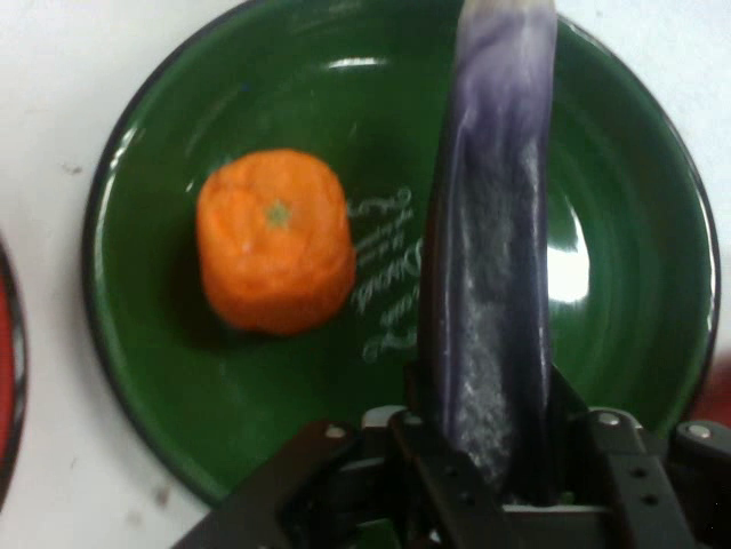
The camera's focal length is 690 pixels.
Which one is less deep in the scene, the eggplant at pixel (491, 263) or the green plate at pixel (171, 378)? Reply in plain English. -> Of the eggplant at pixel (491, 263) and the green plate at pixel (171, 378), the one in front from the camera's view is the eggplant.
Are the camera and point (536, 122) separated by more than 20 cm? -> no
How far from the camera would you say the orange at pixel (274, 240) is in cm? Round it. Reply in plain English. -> Relative to the camera, the orange at pixel (274, 240) sits at a depth of 22 cm.
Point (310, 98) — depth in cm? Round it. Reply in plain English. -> Point (310, 98) is at a depth of 27 cm.
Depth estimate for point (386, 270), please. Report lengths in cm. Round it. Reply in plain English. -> From the lens, point (386, 270) is about 26 cm away.
